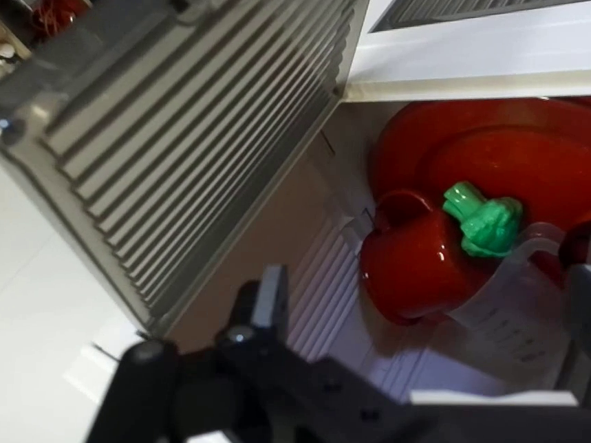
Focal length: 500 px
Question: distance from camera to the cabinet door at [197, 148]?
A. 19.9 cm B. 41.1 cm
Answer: A. 19.9 cm

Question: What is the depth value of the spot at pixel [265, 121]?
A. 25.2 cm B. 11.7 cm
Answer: A. 25.2 cm

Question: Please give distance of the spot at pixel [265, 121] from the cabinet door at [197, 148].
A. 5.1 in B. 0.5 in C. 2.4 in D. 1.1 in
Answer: C. 2.4 in

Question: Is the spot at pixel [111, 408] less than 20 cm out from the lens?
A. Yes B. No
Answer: A. Yes

